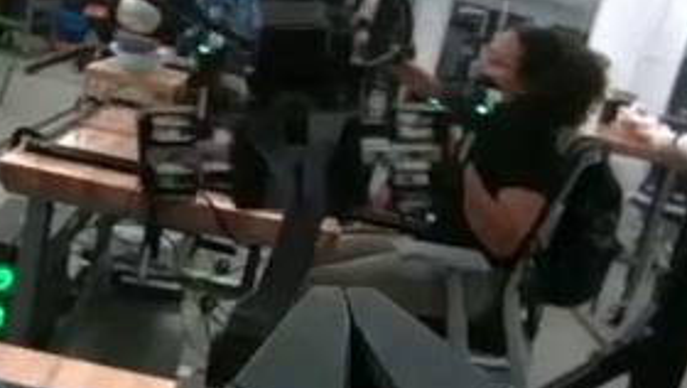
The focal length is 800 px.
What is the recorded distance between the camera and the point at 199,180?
1.583 feet

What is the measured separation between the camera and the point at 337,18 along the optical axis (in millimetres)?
466

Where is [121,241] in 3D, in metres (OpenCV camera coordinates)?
(-0.885, 0.190, 3.098)

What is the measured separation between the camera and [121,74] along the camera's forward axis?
2.341m

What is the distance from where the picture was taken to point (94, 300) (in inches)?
109.68

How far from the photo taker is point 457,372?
0.079m

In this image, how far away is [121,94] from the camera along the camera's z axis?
2359 mm

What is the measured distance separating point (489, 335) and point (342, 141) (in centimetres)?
168.7

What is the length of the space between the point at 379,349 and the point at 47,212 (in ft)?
6.646

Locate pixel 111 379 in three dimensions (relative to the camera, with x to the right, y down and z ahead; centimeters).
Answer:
(-26.0, 20.7, 87.1)

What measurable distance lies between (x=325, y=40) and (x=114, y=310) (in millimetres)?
2495

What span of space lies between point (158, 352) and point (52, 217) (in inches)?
26.91

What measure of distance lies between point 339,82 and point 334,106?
0.016m

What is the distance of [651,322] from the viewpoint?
0.750 m

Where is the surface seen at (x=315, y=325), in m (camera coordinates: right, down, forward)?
(-0.003, 0.015, 0.091)

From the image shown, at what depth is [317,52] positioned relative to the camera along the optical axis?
0.463 m

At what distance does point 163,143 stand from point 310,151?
9.3 cm

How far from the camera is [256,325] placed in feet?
2.343
